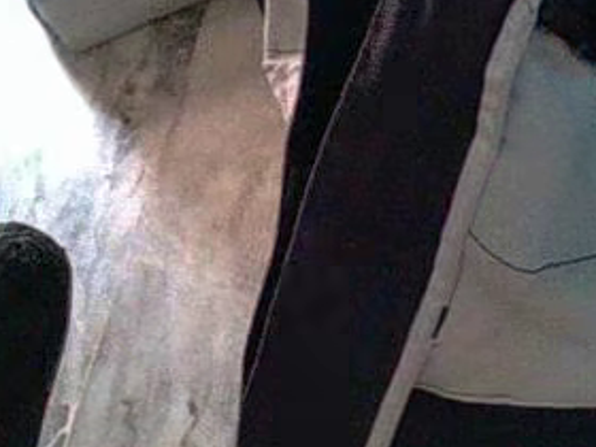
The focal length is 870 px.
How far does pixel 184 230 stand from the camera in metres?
1.147

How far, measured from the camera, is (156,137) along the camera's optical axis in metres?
1.288

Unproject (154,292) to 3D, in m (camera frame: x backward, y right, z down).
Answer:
(-1.095, -0.181, 0.087)

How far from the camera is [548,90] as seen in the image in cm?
13.7

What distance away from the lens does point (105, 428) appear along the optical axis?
98.3 centimetres

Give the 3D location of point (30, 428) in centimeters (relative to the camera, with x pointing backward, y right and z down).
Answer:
(-8.9, -2.8, 2.1)

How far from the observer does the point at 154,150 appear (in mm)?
1272

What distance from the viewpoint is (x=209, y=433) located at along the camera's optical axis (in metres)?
0.943

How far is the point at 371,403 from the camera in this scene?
178mm

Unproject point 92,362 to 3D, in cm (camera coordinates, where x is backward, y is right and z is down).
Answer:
(-105.0, -24.9, 16.9)

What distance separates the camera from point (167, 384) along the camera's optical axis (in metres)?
0.997

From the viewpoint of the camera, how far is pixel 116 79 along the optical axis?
1413 millimetres
